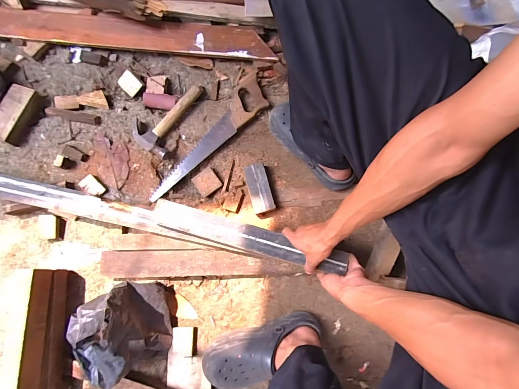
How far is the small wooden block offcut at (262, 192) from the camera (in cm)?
73.7
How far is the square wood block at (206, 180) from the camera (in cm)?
75.4
